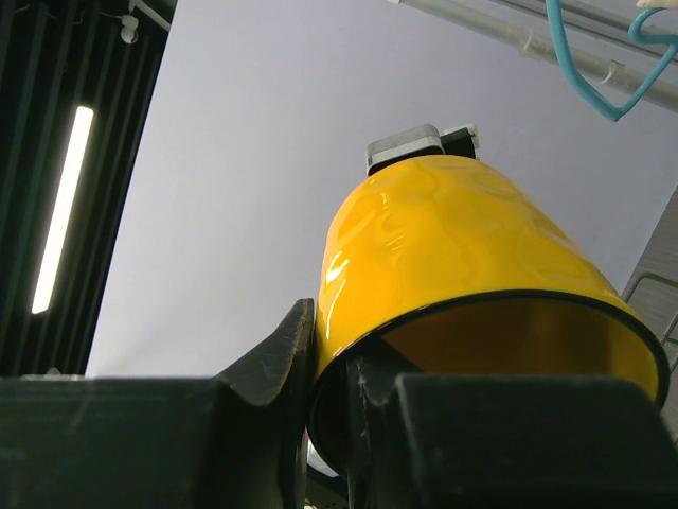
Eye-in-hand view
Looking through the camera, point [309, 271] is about 82 cm away.
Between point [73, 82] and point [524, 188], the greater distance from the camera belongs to point [73, 82].
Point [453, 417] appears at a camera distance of 3 cm.
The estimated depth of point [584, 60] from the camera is 47 cm.
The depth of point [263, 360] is 9 cm.
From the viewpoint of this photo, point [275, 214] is 81 cm away.
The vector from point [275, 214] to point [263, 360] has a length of 73 cm.
